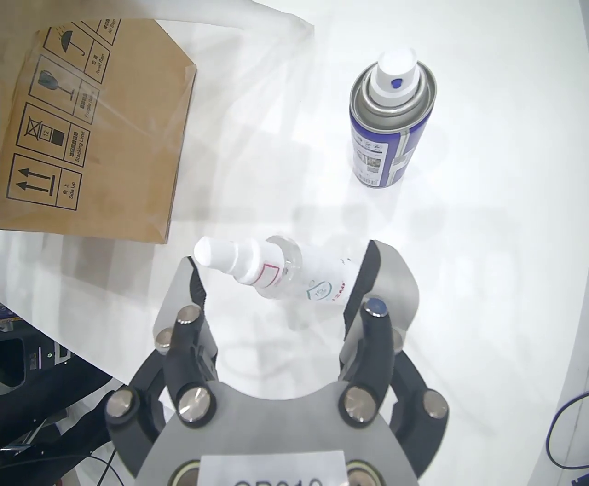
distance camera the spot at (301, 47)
Close to 22.8 centimetres.
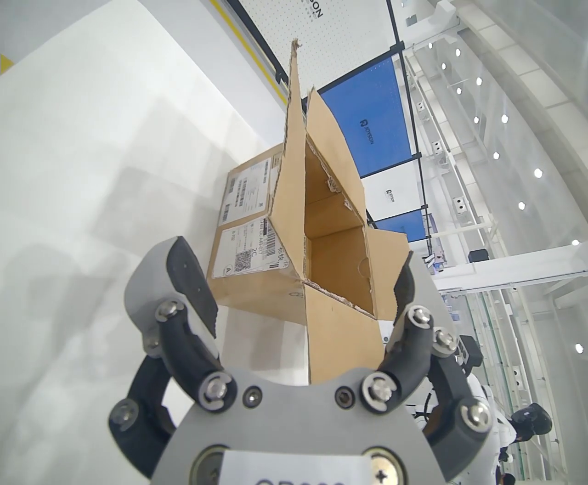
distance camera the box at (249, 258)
Close to 27.7 centimetres.
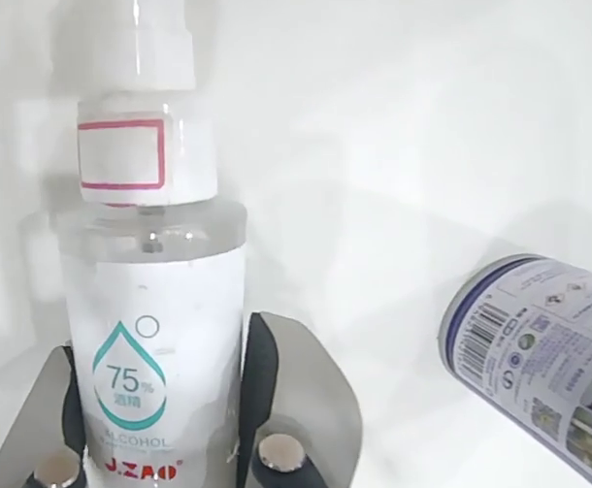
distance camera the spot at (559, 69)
Close to 14.2 centimetres.
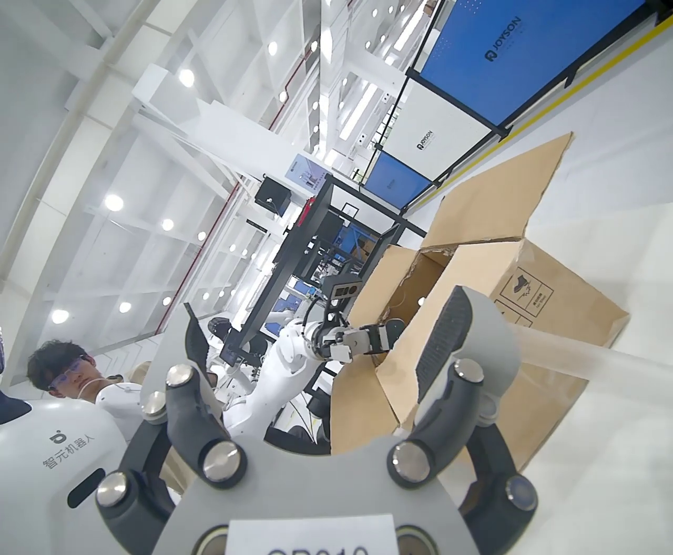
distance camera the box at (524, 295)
Close to 24.3 centimetres.
